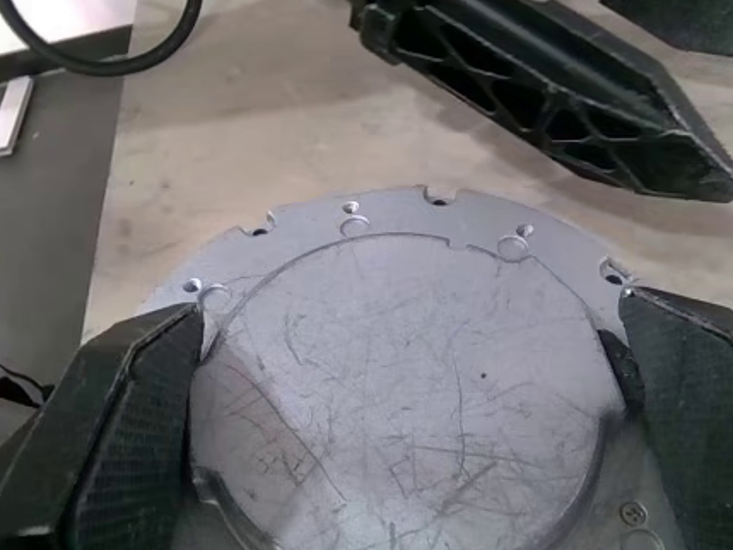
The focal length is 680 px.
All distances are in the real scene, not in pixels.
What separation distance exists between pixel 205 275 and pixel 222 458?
0.03 meters

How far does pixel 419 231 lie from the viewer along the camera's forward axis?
4.50 inches

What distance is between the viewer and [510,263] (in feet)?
0.36

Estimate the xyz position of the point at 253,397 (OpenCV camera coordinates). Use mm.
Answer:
(-16, 17, 96)

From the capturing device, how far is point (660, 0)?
171 millimetres

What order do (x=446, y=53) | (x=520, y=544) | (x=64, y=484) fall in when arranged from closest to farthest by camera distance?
(x=64, y=484) → (x=520, y=544) → (x=446, y=53)

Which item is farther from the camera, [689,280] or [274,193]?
[274,193]

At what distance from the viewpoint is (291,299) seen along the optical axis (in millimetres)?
106

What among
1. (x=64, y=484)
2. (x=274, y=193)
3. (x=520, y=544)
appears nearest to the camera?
(x=64, y=484)

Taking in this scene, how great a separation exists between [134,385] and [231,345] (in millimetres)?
28

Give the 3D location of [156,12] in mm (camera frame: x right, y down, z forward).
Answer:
(-86, -107, 275)

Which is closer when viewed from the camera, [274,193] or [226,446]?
[226,446]

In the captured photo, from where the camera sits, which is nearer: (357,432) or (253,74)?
(357,432)

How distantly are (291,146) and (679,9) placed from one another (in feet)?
0.37

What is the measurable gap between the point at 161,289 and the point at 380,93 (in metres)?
0.13

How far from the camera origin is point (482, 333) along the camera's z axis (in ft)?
0.33

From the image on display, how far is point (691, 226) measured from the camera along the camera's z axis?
16.2 centimetres

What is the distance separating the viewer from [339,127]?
21.1 centimetres

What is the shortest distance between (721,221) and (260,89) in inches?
5.82

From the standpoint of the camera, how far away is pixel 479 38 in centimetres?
12.9

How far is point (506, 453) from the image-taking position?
0.09 m

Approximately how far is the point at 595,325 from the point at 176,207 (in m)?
0.14

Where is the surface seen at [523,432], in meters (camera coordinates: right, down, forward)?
(0.021, 0.021, 0.091)
